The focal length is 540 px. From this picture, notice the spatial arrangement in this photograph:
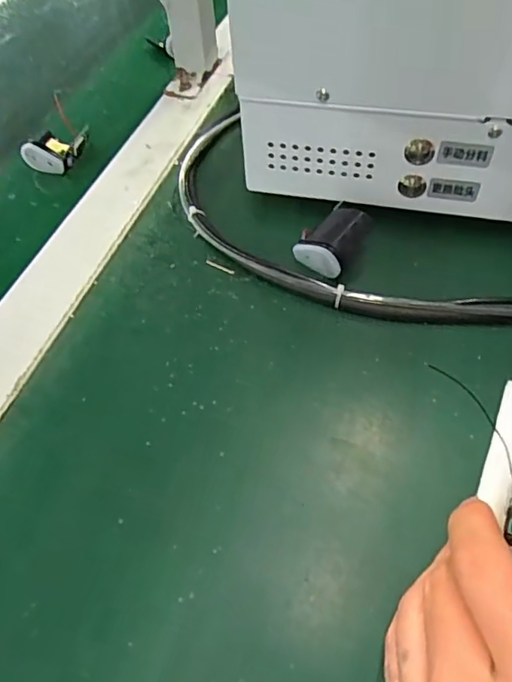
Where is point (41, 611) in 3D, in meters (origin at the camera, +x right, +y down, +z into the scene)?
(-0.095, 0.120, 0.238)

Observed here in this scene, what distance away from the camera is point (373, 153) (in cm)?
33.4

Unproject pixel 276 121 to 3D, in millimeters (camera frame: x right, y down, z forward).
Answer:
(13, -136, 333)

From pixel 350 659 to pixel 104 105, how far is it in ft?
1.615

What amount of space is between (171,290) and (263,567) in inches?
7.09

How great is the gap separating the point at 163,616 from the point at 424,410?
6.38 inches

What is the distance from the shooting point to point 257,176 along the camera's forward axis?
37.0 cm

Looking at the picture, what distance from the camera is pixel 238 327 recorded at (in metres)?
0.327

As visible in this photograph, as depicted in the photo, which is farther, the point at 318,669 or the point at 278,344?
the point at 278,344

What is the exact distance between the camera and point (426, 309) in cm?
31.6

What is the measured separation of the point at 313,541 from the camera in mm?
248

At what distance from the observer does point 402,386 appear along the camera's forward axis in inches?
11.66

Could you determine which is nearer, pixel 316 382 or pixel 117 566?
pixel 117 566

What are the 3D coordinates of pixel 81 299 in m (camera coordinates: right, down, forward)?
(-0.112, -0.026, 0.344)

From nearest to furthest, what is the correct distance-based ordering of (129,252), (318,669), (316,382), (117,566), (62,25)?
(318,669) → (117,566) → (316,382) → (129,252) → (62,25)

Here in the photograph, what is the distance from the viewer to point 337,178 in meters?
0.355

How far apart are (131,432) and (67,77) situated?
16.98 inches

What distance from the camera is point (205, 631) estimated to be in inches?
8.98

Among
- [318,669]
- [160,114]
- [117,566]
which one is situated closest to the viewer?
[318,669]

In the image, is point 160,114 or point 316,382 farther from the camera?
point 160,114

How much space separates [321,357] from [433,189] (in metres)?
0.133

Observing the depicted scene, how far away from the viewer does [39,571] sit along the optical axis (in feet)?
0.811

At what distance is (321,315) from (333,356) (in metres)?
0.031
